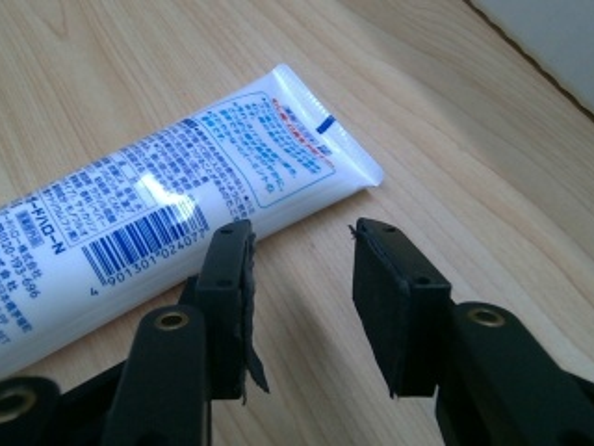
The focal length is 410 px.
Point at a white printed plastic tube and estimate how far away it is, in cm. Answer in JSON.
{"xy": [15, 283], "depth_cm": 10.6}
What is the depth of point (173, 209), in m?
0.12
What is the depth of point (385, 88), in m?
0.17
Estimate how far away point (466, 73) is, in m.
0.17
